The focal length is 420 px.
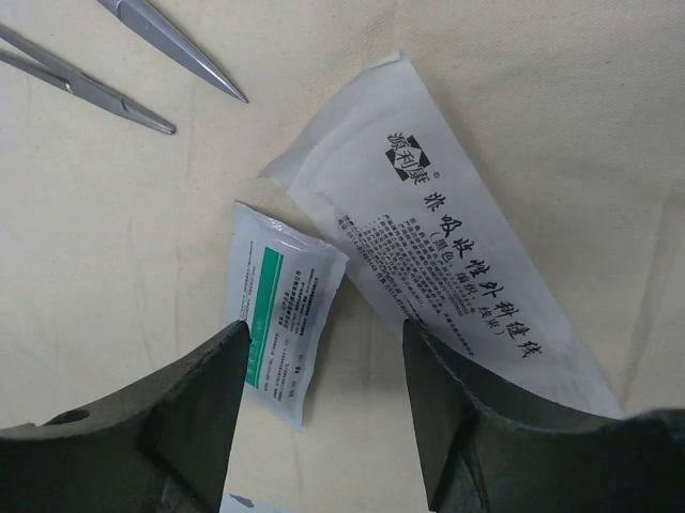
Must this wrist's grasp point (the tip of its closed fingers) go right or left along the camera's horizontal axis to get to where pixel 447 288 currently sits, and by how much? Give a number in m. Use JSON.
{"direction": "right", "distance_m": 0.040}

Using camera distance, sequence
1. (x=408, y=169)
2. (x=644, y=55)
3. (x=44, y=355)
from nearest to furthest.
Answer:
(x=644, y=55), (x=408, y=169), (x=44, y=355)

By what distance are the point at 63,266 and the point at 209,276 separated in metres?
0.088

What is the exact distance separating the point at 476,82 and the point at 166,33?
10.0cm

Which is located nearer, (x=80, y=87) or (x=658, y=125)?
(x=658, y=125)

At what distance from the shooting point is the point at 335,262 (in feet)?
0.465

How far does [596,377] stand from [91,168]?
203 millimetres

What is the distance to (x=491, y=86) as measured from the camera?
11.0cm

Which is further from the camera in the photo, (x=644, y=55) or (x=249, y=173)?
(x=249, y=173)

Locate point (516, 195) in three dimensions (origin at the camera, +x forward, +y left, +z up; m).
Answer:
(0.118, -0.047, 0.018)

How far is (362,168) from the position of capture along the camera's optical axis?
0.130 metres

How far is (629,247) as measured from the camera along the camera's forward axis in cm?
11.3

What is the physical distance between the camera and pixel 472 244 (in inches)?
5.00

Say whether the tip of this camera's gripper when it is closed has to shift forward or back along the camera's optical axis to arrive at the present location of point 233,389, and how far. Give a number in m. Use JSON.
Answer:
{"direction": "back", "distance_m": 0.022}

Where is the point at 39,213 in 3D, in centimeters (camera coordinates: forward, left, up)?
(19.3, 14.5, 2.2)

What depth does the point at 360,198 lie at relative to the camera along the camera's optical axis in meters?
0.134

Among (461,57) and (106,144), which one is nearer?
(461,57)

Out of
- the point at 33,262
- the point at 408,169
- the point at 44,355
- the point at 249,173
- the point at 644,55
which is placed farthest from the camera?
the point at 44,355

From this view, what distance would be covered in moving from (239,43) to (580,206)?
0.368ft

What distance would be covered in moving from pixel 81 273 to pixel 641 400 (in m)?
0.233

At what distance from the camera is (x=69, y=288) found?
0.206 meters

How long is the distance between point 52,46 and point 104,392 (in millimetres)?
175

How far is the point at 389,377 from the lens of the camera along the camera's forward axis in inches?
6.22

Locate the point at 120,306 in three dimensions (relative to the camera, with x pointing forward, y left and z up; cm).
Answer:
(19.8, 10.9, -2.2)

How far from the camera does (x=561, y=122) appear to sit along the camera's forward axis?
0.107 meters

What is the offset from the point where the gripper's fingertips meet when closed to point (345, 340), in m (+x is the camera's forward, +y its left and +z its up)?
(0.010, -0.007, -0.006)

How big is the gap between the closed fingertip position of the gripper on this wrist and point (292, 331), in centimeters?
1.9
